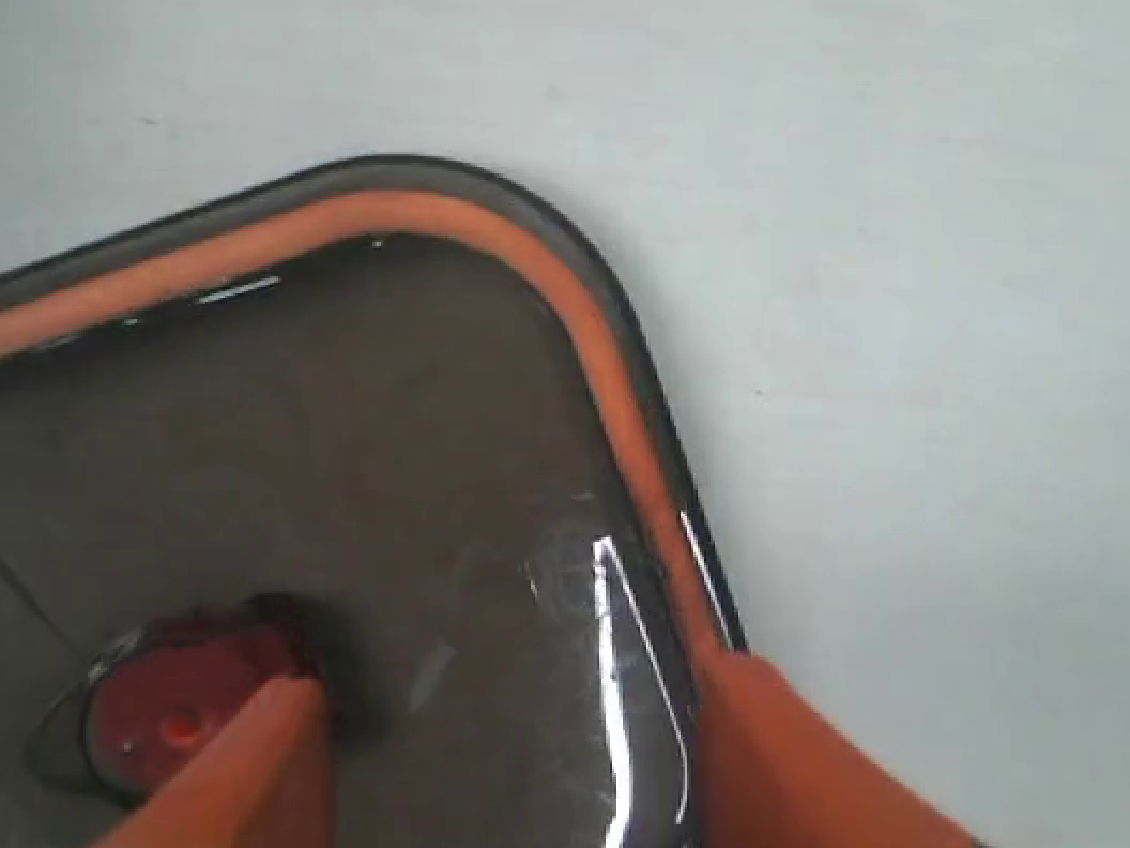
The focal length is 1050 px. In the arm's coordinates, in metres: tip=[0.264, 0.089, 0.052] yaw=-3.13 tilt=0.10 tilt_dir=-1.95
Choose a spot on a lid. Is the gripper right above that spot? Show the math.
Lid: pixel (409, 420)
Going straight down, the gripper lands at: (501, 561)
Error right in the image ~ -0.016 m
Error up in the image ~ 0.024 m
Image right, in the arm's axes = (cos(yaw), sin(yaw)) = (cos(-3.13), sin(-3.13)) = (-1.000, -0.012)
Image up, in the arm's axes = (-sin(yaw), cos(yaw)) = (0.012, -1.000)
Move = error right * image right + error up * image up = -0.016 * (-1.000, -0.012) + 0.024 * (0.012, -1.000) = (0.016, -0.024) m
Target = tip + move = (0.264, 0.089) + (0.016, -0.024) = (0.280, 0.065) m
Distance to move = sqrt(0.016**2 + (-0.024)**2) = 0.029 m
Lined up (within 0.02 m)? 0.029 >= 0.02, so no
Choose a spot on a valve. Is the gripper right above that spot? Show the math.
Valve: pixel (170, 712)
Going straight down, the gripper lands at: (501, 561)
Error right in the image ~ -0.054 m
Error up in the image ~ -0.021 m
Image right, in the arm's axes = (cos(yaw), sin(yaw)) = (cos(-3.13), sin(-3.13)) = (-1.000, -0.012)
Image up, in the arm's axes = (-sin(yaw), cos(yaw)) = (0.012, -1.000)
Move = error right * image right + error up * image up = -0.054 * (-1.000, -0.012) + (-0.021) * (0.012, -1.000) = (0.054, 0.022) m
Target = tip + move = (0.264, 0.089) + (0.054, 0.022) = (0.318, 0.111) m
Distance to move = sqrt(0.054**2 + 0.022**2) = 0.058 m
Lined up (within 0.02 m)? 0.058 >= 0.02, so no
